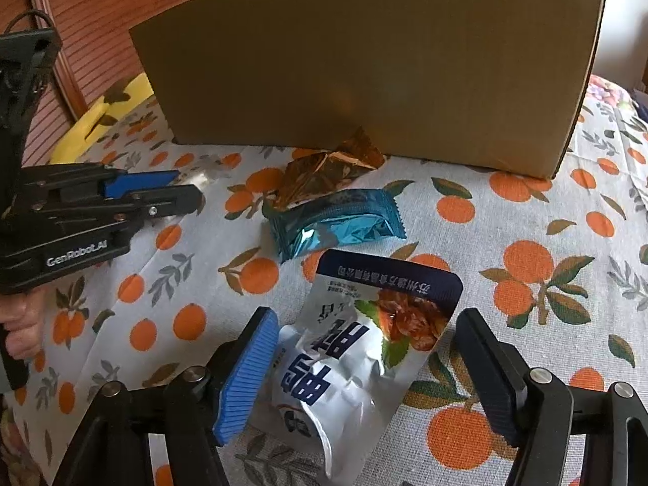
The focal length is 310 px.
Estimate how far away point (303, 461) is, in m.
0.09
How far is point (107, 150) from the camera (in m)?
0.27
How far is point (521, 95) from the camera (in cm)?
13.4
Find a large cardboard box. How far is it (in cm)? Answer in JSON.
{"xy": [375, 65], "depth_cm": 14.5}
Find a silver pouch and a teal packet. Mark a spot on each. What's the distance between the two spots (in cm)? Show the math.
Silver pouch: pixel (355, 362), depth ≈ 9.7 cm
Teal packet: pixel (335, 221), depth ≈ 14.4 cm
Offset in the image plane ≈ 5.0 cm
Depth offset = 14.4 - 9.7 = 4.7 cm
Total distance = √(offset in the image plane² + depth offset²) = √(5.0² + 4.7²) = 6.9 cm
